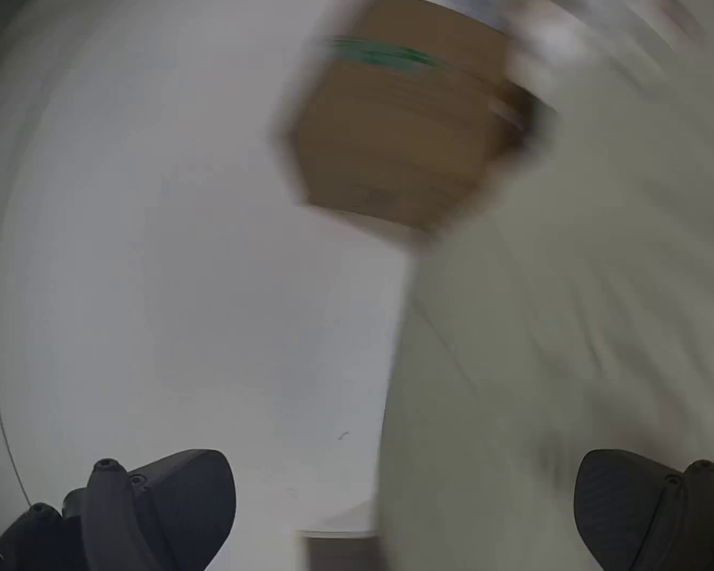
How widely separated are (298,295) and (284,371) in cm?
26.3

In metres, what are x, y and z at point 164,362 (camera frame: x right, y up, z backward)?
(-0.738, -0.269, -1.002)

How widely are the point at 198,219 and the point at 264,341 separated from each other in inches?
19.68

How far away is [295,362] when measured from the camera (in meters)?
1.010

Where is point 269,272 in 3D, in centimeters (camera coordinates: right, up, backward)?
(-29.9, 4.7, -102.0)

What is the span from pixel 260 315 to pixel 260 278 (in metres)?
0.122

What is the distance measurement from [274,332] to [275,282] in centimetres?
16.9

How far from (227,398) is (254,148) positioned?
2.942ft

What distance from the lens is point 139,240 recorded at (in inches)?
40.21

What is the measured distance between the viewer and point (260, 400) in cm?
99.8

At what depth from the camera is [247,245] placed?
1026mm

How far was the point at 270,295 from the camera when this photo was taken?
1.011 meters

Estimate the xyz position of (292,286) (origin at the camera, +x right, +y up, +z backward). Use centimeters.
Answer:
(-21.7, -0.1, -102.2)

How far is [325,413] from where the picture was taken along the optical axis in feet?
3.307

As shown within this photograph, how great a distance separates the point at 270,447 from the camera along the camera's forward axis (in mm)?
988

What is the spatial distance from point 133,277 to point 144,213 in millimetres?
248

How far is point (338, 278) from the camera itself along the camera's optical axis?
1.026m

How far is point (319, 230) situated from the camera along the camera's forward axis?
1.023 meters
